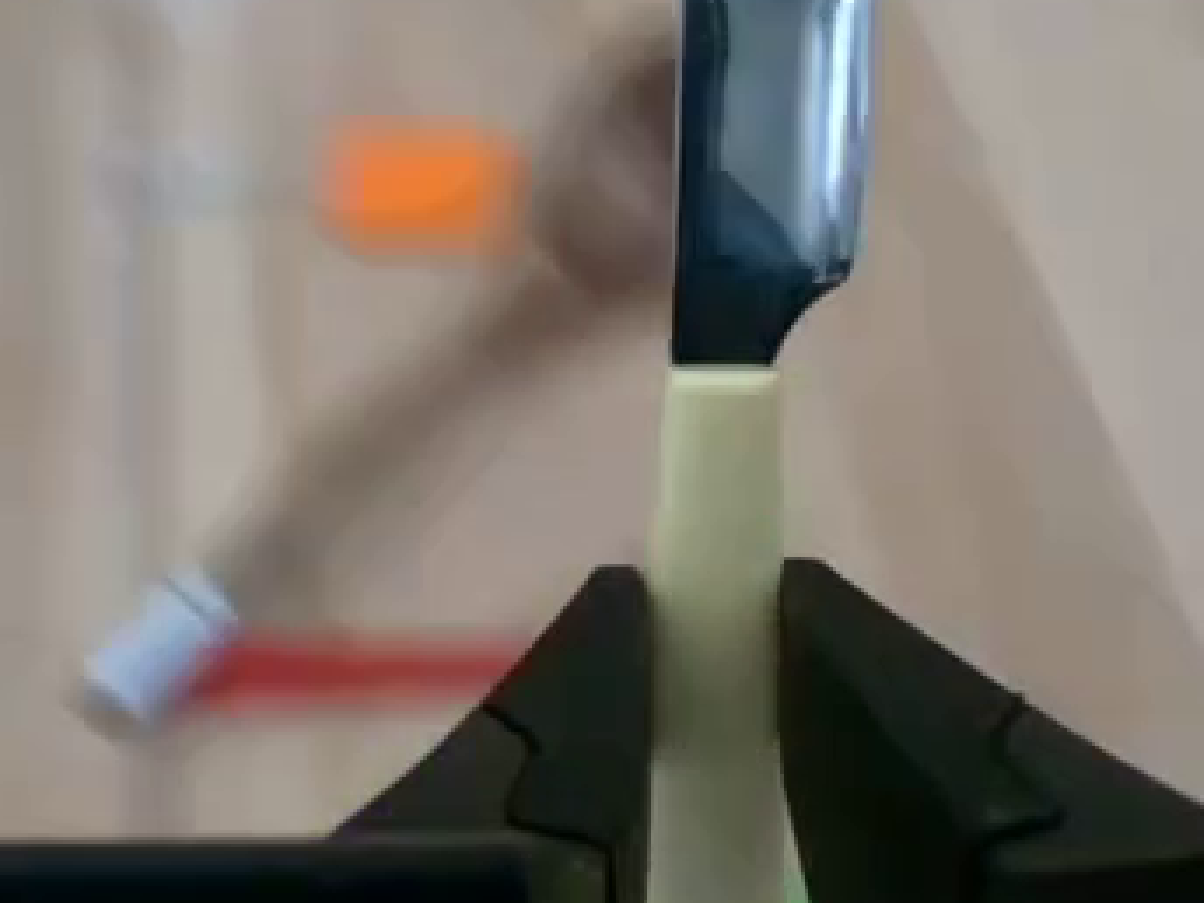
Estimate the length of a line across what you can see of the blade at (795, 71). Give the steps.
True size ≈ 1.4 cm
Endpoints: (682, 67), (868, 75)
Size in the image = √((868 - 682)² + (75 - 67)²) = 186 px
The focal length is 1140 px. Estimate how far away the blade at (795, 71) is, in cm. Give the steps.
Depth = focal length · true size / size in the image = 1140 · 1.4 / 186 = 8.6 cm
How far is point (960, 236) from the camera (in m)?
0.241
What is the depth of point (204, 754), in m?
0.294
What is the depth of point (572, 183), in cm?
28.8
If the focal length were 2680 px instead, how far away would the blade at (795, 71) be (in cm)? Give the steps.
Depth = focal length · true size / size in the image = 2680 · 1.4 / 186 = 20.2 cm
